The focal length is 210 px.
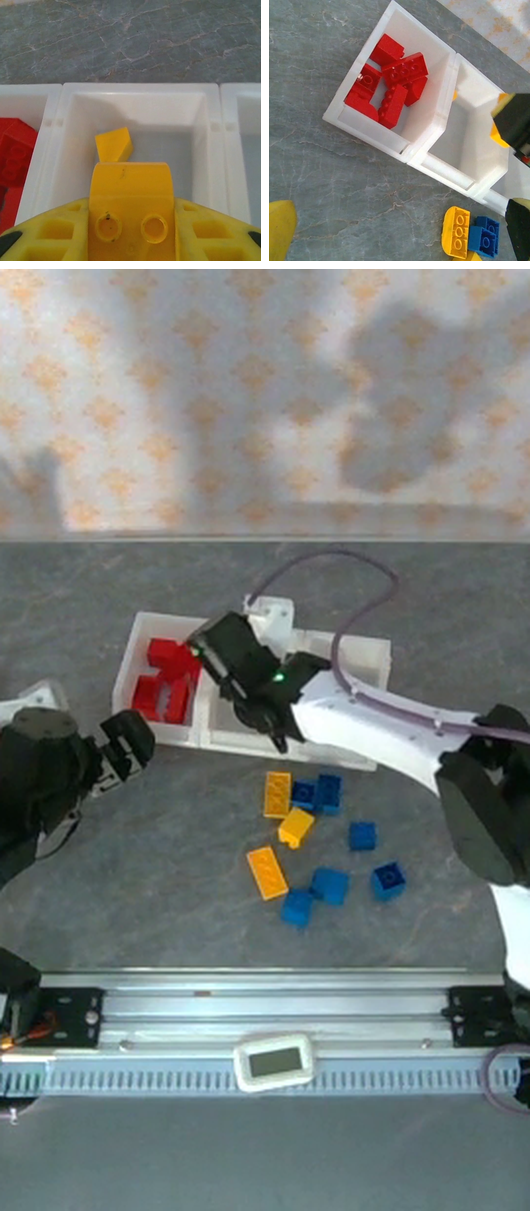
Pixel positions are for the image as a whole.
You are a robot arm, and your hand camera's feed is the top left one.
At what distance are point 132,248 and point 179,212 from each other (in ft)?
0.071

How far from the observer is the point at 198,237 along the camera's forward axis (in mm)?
71

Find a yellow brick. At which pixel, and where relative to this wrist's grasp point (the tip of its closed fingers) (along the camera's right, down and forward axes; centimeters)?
[114,145], offset (-1.6, -2.1, 10.1)

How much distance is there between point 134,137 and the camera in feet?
0.745

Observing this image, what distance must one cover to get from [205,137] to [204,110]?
0.020 meters

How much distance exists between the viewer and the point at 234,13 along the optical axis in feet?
0.919

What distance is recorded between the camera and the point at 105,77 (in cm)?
26.7

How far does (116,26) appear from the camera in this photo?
299 mm

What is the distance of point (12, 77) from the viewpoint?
28.7 centimetres

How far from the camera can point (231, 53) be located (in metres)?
0.257

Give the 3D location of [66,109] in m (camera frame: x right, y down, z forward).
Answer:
(-0.048, -0.016, 0.163)

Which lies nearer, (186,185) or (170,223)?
(170,223)

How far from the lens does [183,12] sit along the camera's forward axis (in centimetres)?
29.2

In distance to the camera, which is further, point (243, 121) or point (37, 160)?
point (243, 121)

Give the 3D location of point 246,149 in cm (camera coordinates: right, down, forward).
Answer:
(11.5, 1.9, 20.8)

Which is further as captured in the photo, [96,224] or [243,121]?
[243,121]

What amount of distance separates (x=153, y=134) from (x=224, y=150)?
97 millimetres

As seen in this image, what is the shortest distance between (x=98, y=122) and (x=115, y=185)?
5.19 inches
